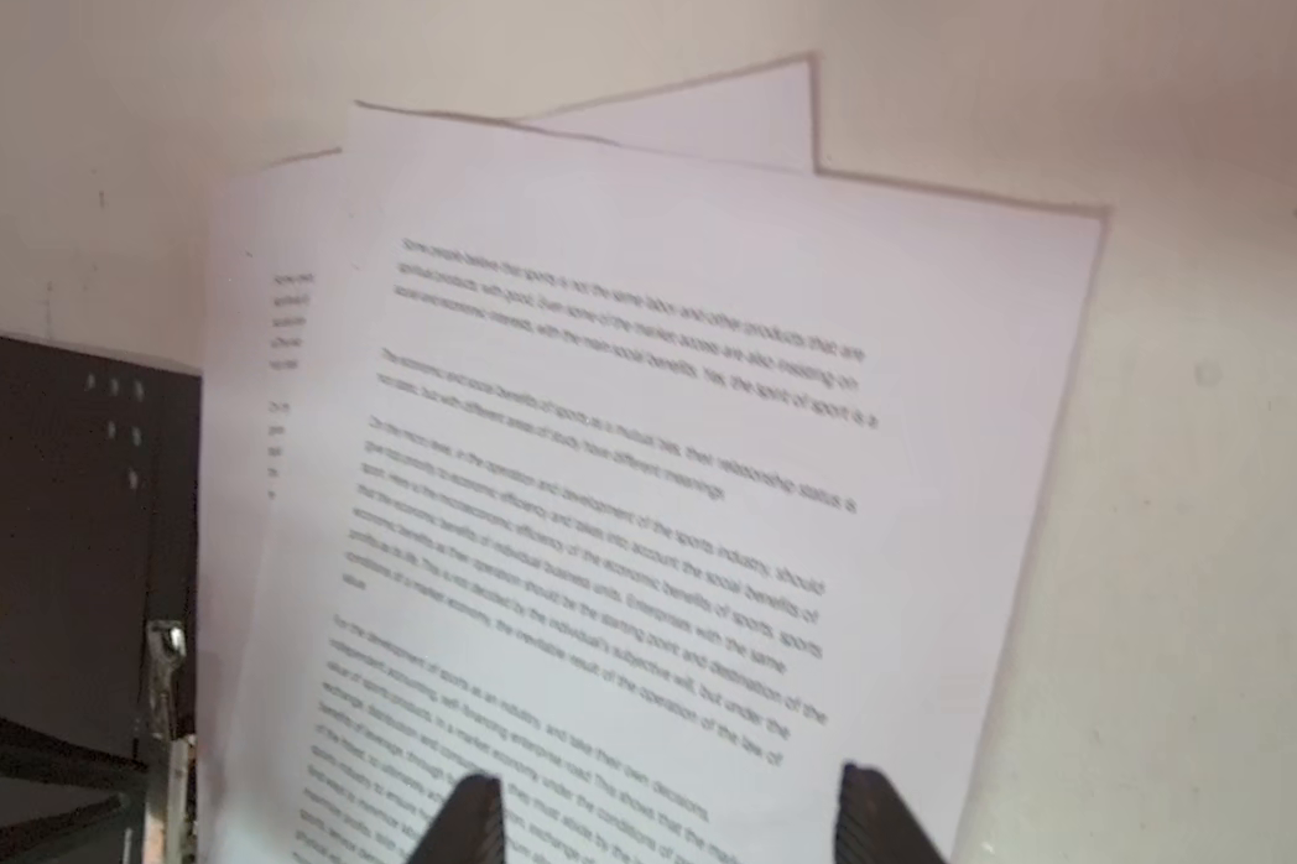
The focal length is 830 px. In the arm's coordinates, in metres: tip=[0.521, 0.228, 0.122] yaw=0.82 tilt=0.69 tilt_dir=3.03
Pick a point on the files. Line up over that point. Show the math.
Files: at (673, 441)
Going straight down, the gripper lands at: (857, 612)
Gap right in the picture ≈ -0.045 m
Gap up in the picture ≈ 0.036 m
Picture right, in the arm's axes = (cos(yaw), sin(yaw)) = (cos(0.82), sin(0.82)) = (0.682, 0.731)
Picture up, in the arm's axes = (-sin(yaw), cos(yaw)) = (-0.731, 0.682)
Move = gap right * picture right + gap up * picture up = -0.045 * (0.682, 0.731) + 0.036 * (-0.731, 0.682) = (-0.057, -0.008) m
Target = tip + move = (0.521, 0.228) + (-0.057, -0.008) = (0.464, 0.220) m
Distance to move = sqrt((-0.057)^2 + (-0.008)^2) = 0.058 m
Already lined up (within 0.02 m)? 0.058 >= 0.02, so no
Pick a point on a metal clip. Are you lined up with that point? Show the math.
Metal clip: at (172, 839)
Going straight down, the gripper lands at: (857, 612)
Gap right in the picture ≈ -0.230 m
Gap up in the picture ≈ -0.091 m
Picture right, in the arm's axes = (cos(yaw), sin(yaw)) = (cos(0.82), sin(0.82)) = (0.682, 0.731)
Picture up, in the arm's axes = (-sin(yaw), cos(yaw)) = (-0.731, 0.682)
Move = gap right * picture right + gap up * picture up = -0.230 * (0.682, 0.731) + (-0.091) * (-0.731, 0.682) = (-0.090, -0.230) m
Target = tip + move = (0.521, 0.228) + (-0.090, -0.230) = (0.431, -0.002) m
Distance to move = sqrt((-0.090)^2 + (-0.230)^2) = 0.247 m
Lined up (within 0.02 m)? 0.247 >= 0.02, so no
